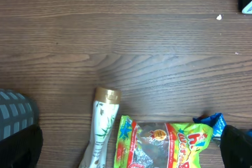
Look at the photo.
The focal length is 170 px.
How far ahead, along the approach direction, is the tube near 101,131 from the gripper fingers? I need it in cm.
15.0 cm
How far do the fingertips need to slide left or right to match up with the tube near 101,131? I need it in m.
left 0.049 m
